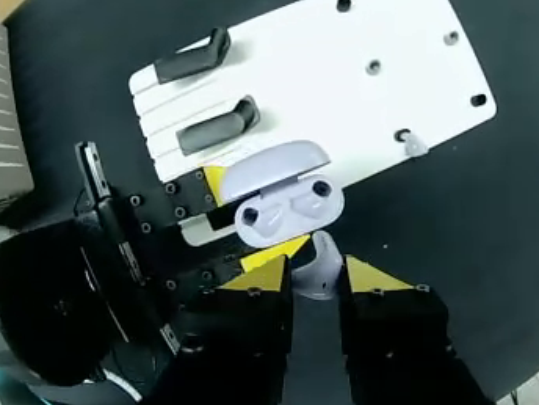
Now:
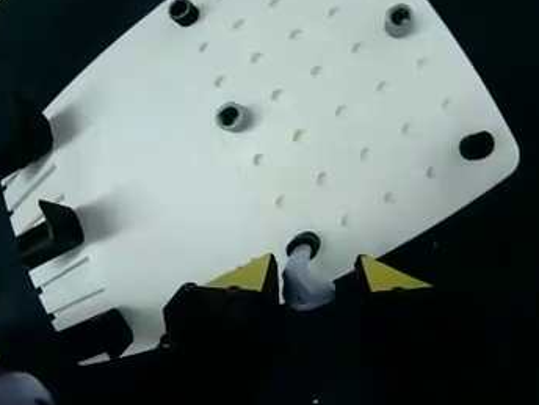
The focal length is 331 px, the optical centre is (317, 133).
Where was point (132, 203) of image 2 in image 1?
[297, 107]
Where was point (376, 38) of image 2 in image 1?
[439, 44]
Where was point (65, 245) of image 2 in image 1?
[245, 131]
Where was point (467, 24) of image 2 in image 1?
[479, 45]
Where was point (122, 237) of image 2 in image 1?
[284, 130]
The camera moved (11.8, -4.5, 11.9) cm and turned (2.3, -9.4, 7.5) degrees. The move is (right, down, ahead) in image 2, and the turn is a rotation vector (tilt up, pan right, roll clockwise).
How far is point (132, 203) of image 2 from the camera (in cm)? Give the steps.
Match in image 1: (297, 107)
Lens distortion: too large to triangulate
Depth by eye ~ 14.5 cm
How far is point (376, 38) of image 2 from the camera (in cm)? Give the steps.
Match in image 1: (439, 44)
Lens distortion: too large to triangulate
Depth by eye ~ 13.6 cm
